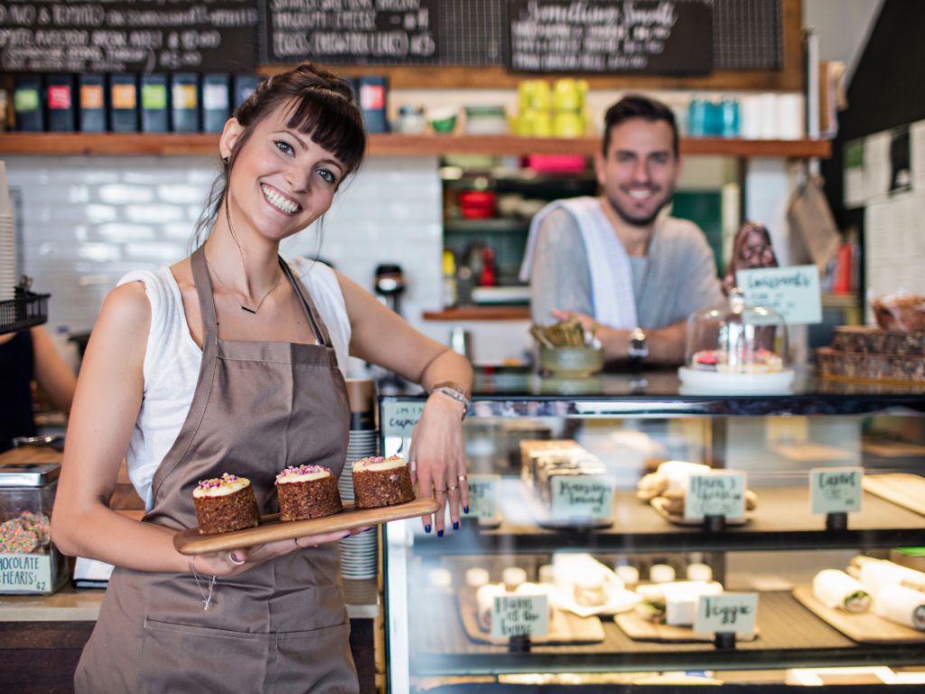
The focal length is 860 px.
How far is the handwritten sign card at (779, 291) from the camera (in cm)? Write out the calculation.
Endpoints: (736, 286), (820, 286)
Real span ~ 22.0 cm
Span in pixels = 820 - 736 = 84 px
Distance = focal length * real span / span in pixels = 860 * 22.0 / 84 = 225.2 cm
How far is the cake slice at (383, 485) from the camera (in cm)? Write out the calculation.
Endpoints: (352, 483), (412, 483)
Real span ~ 10.1 cm
Span in pixels = 412 - 352 = 60 px
Distance = focal length * real span / span in pixels = 860 * 10.1 / 60 = 144.8 cm
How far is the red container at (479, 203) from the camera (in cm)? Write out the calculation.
Endpoints: (459, 205), (496, 205)
Real span ~ 25.0 cm
Span in pixels = 496 - 459 = 37 px
Distance = focal length * real span / span in pixels = 860 * 25.0 / 37 = 581.1 cm
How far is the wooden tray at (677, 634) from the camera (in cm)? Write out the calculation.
Endpoints: (614, 621), (756, 639)
Real span ~ 34.6 cm
Span in pixels = sqrt((756 - 614)**2 + (639 - 621)**2) = 143 px
Distance = focal length * real span / span in pixels = 860 * 34.6 / 143 = 208.1 cm
